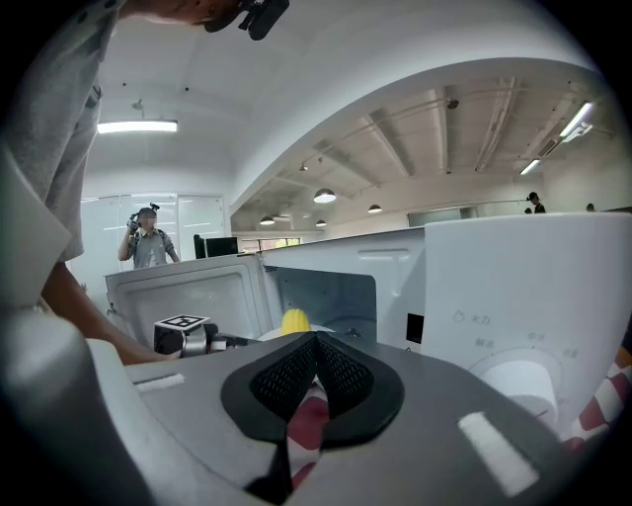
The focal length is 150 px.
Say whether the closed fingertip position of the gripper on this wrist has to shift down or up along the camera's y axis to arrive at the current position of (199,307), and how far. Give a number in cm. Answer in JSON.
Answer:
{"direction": "down", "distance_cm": 6.0}

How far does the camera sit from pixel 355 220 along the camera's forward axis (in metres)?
5.160

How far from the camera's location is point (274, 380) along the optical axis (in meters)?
0.062

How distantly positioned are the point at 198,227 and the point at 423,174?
5988 millimetres

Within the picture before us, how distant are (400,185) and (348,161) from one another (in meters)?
2.065

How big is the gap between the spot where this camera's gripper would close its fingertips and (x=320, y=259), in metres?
0.074

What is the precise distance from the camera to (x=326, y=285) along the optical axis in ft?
1.538

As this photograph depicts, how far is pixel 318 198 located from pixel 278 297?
287.8 cm

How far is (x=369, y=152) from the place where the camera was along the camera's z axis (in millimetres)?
3120

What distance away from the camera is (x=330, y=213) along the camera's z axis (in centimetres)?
506.1

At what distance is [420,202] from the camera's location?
3.951 metres

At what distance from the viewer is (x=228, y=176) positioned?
2.542m

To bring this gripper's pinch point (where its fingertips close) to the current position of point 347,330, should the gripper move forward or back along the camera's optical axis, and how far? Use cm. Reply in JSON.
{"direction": "forward", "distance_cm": 21.5}

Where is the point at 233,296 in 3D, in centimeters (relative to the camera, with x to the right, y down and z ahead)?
(-18.9, 9.4, 30.5)

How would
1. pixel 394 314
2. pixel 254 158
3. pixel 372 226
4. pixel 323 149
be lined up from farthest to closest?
pixel 372 226 → pixel 323 149 → pixel 254 158 → pixel 394 314

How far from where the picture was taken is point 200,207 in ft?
7.596

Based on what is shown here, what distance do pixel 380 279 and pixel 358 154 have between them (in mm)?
4064

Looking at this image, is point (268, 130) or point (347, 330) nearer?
point (347, 330)

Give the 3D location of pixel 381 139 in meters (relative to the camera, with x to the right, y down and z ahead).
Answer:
(1.422, -2.560, 2.677)

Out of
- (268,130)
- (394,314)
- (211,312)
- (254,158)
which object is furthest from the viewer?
(254,158)

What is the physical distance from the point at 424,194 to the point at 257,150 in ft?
15.171

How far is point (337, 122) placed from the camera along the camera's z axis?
105.1 centimetres

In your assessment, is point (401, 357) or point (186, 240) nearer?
point (401, 357)

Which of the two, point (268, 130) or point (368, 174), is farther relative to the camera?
point (368, 174)

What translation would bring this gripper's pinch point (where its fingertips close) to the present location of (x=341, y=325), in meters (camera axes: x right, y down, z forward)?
(0.066, 0.121, 0.241)

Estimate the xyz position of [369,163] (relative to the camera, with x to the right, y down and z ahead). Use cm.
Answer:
(140.3, -246.1, 352.2)

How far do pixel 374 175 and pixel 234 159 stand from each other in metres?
3.784
